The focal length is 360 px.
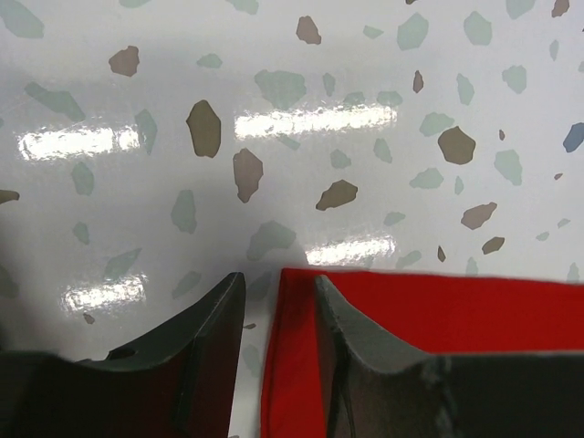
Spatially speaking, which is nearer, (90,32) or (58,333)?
(90,32)

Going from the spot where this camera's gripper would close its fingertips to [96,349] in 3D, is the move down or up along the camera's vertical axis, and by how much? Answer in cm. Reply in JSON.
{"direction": "down", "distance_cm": 2.7}

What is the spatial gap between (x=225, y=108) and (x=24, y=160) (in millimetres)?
71

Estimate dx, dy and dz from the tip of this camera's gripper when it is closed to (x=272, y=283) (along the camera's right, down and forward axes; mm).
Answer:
(-3, 3, 8)

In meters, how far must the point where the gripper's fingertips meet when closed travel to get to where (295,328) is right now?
0.03

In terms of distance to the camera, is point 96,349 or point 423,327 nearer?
point 96,349

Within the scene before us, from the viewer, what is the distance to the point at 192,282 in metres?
0.15

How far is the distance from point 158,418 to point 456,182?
0.16m

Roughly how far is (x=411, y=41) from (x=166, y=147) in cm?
10.7

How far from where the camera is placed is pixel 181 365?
0.214 feet

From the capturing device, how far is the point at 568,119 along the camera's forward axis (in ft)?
0.58

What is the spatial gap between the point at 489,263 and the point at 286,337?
0.11 metres

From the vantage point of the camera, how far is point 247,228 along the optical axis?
14.8 cm

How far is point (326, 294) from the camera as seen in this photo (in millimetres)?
116

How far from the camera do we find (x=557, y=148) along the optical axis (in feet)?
0.59

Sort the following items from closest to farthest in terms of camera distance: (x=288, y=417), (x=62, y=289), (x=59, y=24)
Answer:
(x=59, y=24) → (x=62, y=289) → (x=288, y=417)

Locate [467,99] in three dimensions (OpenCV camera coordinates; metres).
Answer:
(0.077, -0.055, 0.159)

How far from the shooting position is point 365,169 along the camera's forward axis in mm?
155

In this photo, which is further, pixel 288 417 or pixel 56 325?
pixel 288 417

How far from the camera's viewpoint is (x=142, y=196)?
0.13 m

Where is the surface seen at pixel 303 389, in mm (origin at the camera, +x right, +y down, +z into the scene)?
(3, 82, 175)

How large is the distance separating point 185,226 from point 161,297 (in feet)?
0.10

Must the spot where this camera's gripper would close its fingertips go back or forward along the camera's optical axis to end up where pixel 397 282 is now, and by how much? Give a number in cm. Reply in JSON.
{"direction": "forward", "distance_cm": 2.5}

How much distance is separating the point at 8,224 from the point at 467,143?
19.0cm

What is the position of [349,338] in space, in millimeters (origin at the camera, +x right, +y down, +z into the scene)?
(12, 27, 82)

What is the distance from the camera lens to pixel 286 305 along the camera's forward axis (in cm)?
16.0

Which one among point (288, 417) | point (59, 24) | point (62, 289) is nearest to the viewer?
point (59, 24)
